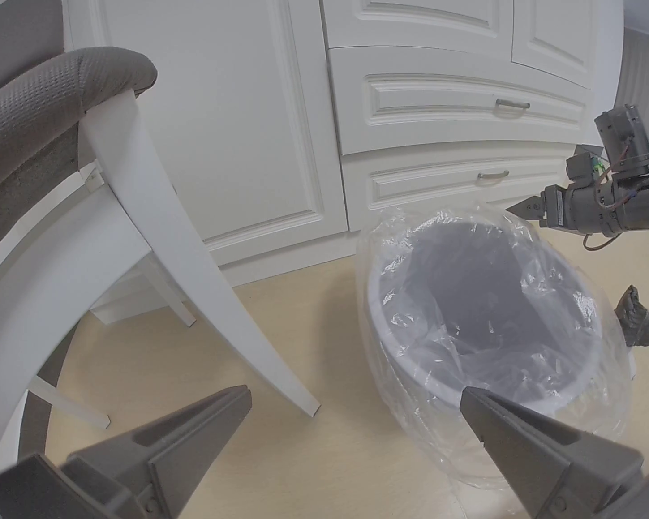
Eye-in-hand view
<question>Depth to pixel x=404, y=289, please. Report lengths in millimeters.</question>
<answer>Approximately 218 mm</answer>
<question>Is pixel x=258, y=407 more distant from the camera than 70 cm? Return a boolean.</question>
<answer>False</answer>
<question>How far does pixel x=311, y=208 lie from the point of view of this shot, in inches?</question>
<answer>Approximately 18.8 in</answer>
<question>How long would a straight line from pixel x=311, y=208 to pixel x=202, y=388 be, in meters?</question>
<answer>Approximately 0.421 m</answer>
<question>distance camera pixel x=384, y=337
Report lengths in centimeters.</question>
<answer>Approximately 16.5 cm</answer>
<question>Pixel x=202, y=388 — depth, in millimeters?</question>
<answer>Approximately 389 mm</answer>
